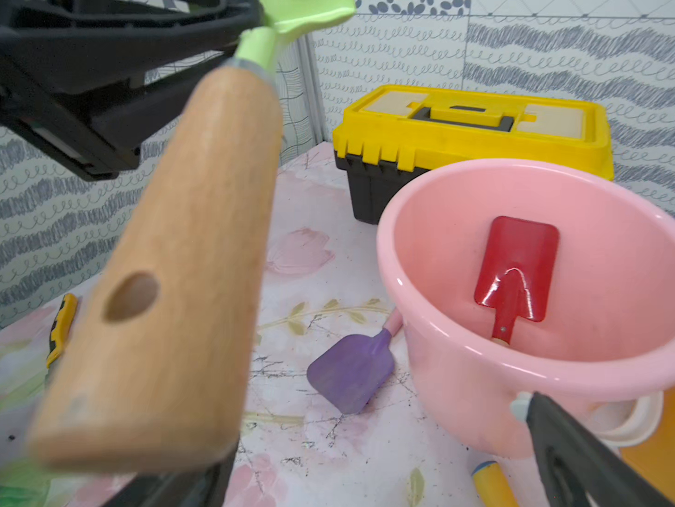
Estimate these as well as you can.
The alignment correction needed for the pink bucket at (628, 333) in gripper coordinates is 19.3 cm to the right and 8.1 cm down.
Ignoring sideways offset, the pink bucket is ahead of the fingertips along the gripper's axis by 12.4 cm.
